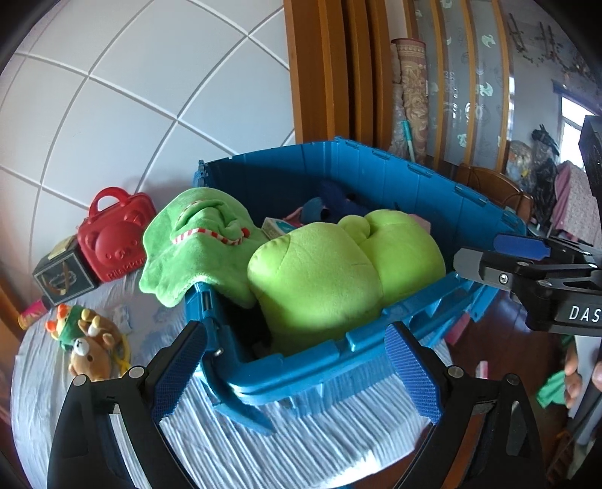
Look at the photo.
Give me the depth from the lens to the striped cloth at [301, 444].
29.1 cm
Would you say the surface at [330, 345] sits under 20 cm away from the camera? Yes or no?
Yes
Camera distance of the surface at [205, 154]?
75.6 cm
